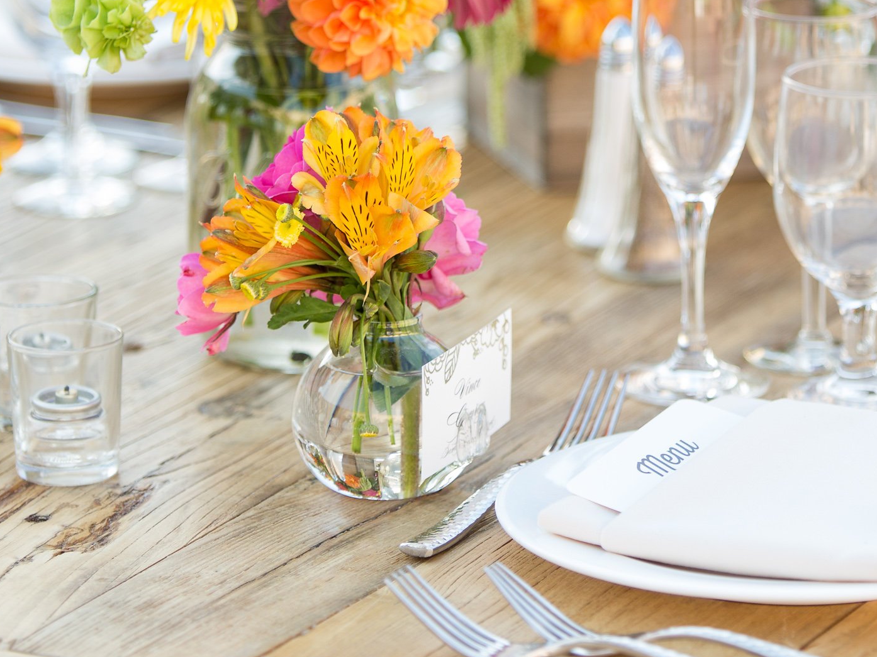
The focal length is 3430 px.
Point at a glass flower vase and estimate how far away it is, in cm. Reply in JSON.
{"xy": [250, 140], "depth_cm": 171.1}
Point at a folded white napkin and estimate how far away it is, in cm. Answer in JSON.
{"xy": [833, 496], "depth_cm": 148.0}
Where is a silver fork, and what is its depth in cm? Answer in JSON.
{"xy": [723, 638], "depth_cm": 141.3}
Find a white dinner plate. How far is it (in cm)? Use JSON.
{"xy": [718, 585], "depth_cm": 144.4}
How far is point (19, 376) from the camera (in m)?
1.579
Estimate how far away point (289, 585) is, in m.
1.484
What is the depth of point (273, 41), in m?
1.698
